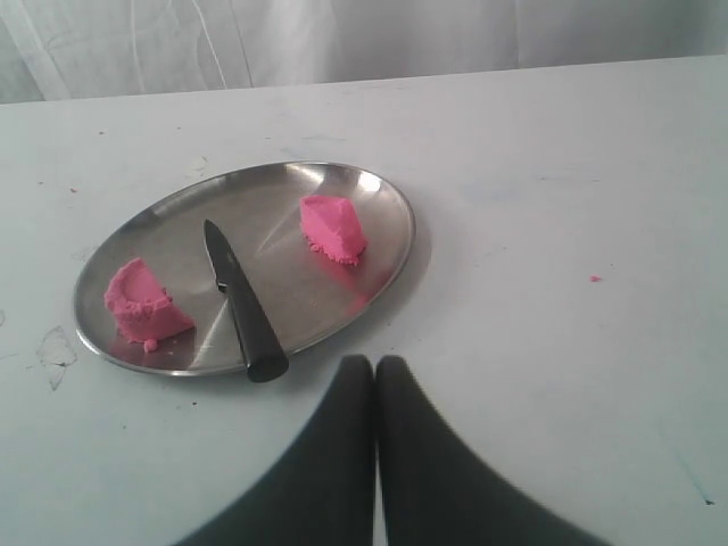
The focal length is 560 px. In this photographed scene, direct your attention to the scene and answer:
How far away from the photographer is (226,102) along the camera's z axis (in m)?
0.764

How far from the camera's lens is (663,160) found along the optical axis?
459mm

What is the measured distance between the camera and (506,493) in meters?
0.067

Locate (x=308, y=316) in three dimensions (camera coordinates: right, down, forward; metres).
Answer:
(-0.037, 0.046, 0.383)

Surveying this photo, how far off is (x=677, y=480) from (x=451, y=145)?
366 mm

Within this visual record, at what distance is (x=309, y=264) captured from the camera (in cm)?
43.3

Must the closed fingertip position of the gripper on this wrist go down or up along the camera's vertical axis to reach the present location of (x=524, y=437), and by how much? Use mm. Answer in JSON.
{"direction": "down", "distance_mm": 60}

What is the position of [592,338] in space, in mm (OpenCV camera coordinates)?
(132, 51, 325)

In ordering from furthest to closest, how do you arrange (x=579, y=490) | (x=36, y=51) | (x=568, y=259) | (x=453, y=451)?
(x=36, y=51) > (x=568, y=259) > (x=579, y=490) > (x=453, y=451)

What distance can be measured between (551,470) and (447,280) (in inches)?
5.94

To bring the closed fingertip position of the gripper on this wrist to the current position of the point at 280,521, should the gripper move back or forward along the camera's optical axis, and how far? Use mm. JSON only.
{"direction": "back", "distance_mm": 58}

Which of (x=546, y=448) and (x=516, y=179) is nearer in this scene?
(x=546, y=448)

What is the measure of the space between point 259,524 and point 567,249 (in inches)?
14.38

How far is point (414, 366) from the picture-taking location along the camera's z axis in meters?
0.331

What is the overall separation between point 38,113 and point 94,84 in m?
0.106

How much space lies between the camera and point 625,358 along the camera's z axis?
12.19 inches

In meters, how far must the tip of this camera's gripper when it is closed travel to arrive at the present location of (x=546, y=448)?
0.189

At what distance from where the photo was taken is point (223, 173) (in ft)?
1.948

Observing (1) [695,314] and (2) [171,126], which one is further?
(2) [171,126]

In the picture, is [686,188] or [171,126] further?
[171,126]

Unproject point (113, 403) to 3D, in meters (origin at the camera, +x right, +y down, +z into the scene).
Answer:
(-0.154, 0.095, 0.349)

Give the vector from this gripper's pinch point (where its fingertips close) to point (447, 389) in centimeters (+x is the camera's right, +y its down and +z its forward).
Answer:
(4.5, 4.5, 19.3)

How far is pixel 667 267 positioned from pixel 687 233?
0.041 m

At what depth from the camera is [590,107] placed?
55.9cm

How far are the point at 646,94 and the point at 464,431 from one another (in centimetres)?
42.8

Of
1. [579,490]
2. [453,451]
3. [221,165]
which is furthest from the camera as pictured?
[221,165]

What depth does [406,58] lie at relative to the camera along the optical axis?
775 mm
